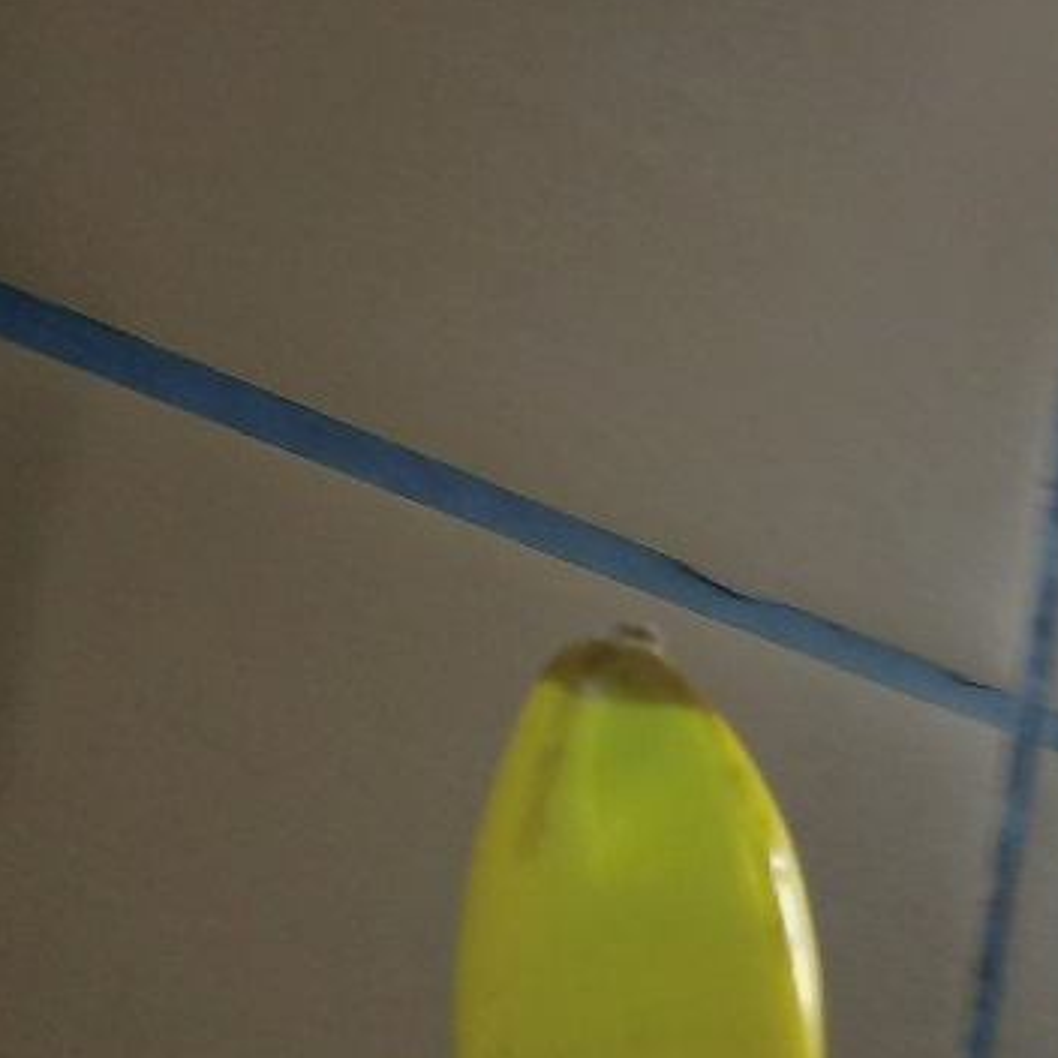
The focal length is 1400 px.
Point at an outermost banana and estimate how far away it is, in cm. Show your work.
Location: (635, 978)
Opposite edges: (470, 882), (801, 882)
Span in pixels = 801 − 470 = 331 px
Real span ≈ 3.8 cm
Distance from the camera = focal length × real span / span in pixels = 1400 × 3.8 / 331 = 16.1 cm
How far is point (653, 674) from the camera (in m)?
0.177
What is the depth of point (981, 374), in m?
0.402
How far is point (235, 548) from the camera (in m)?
0.288
